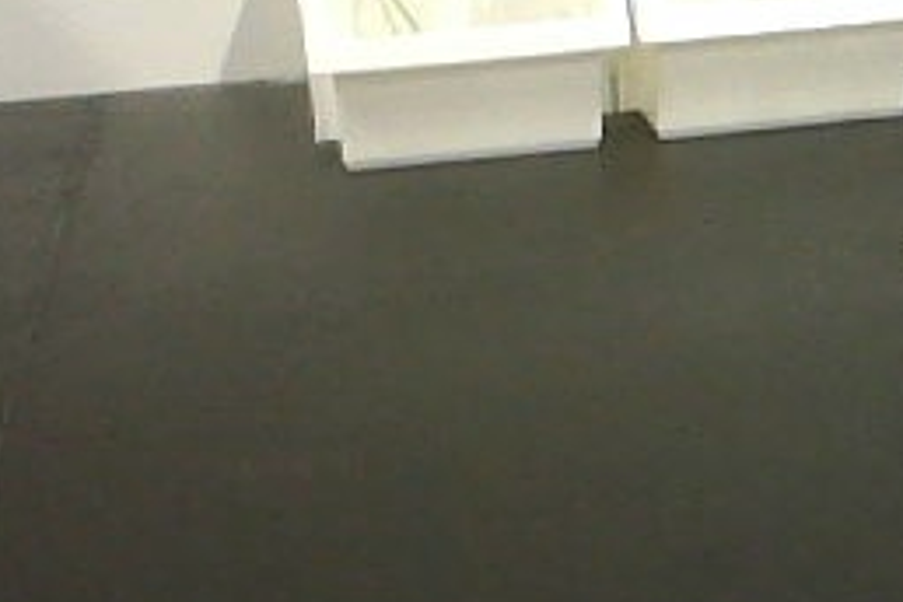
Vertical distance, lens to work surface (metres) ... 0.252
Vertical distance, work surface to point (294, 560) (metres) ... 0.000
